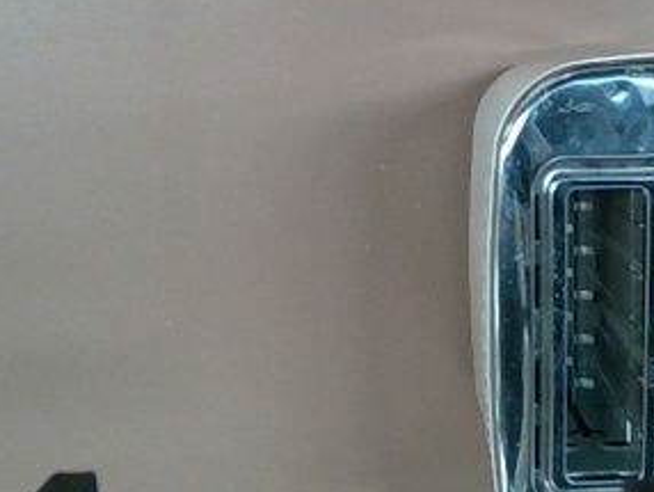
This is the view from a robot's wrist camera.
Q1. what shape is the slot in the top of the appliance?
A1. it's a long, narrow rectangle with slightly rounded corners.

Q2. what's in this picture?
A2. a toaster with a shiny metal top and a pale body sits partly in view at the right on a plain brownish-grey surface, with a bit of something black at the bottom left edge.

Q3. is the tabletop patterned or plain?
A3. plain, with a few tiny specks

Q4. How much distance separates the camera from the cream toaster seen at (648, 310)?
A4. I'd estimate 393 millimeters.

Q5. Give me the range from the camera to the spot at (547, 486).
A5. Roughly 415 millimeters from the viewpoint.

